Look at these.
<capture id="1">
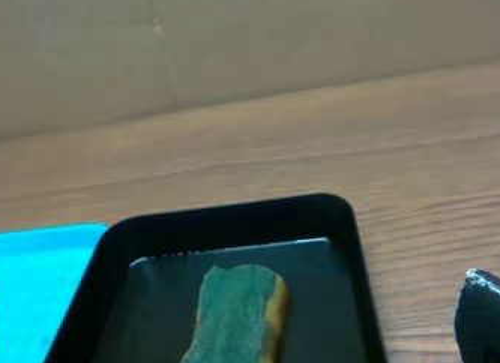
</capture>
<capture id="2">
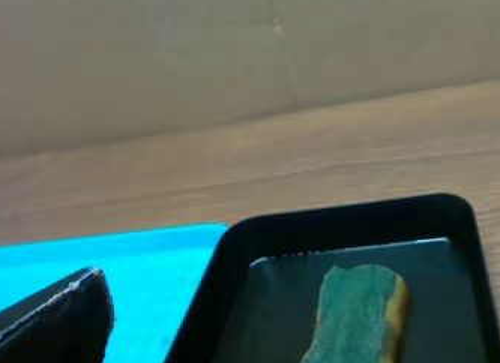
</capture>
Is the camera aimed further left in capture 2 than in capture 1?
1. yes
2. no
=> 1
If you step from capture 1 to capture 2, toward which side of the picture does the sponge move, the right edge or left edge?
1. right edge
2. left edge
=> 1
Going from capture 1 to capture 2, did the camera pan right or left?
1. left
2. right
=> 1
